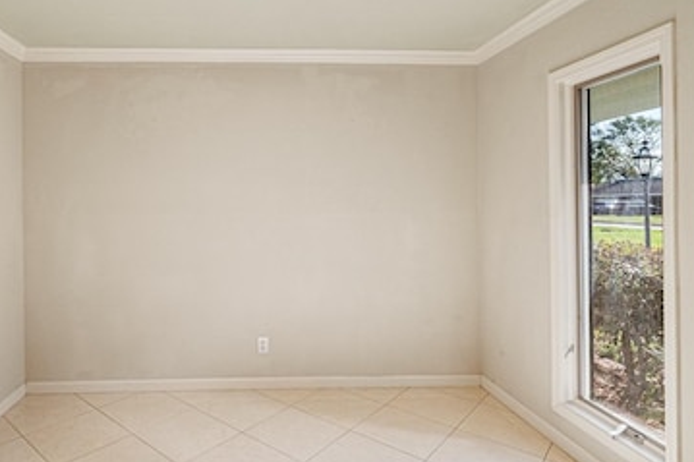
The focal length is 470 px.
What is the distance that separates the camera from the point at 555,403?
9.83 ft

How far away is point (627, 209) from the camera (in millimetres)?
2633

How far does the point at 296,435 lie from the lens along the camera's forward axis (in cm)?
285

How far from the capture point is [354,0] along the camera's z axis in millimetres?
2518

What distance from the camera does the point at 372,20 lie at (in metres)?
2.82

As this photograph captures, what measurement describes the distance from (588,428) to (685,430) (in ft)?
1.95

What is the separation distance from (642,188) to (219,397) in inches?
110

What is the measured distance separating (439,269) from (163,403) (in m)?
2.22

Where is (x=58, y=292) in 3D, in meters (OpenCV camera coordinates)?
(-2.10, 0.45, 3.06)

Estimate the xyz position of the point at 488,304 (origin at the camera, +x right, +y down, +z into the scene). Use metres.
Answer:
(0.95, 0.52, 3.66)

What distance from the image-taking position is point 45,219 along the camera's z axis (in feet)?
9.86

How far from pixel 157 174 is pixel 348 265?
5.15ft

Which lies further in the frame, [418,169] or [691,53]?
[418,169]

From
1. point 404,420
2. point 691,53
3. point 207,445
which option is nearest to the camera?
point 691,53

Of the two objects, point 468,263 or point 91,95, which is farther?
point 468,263

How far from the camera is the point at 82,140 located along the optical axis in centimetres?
303

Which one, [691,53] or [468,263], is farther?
[468,263]

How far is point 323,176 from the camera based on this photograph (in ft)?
11.4

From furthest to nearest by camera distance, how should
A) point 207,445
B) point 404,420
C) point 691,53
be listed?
point 404,420, point 207,445, point 691,53

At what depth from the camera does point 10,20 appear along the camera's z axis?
7.86ft

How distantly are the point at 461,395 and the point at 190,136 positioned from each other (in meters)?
2.70

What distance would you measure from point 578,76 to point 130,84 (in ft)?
9.18

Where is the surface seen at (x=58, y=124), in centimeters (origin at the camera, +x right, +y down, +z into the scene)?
(-208, -77, 298)
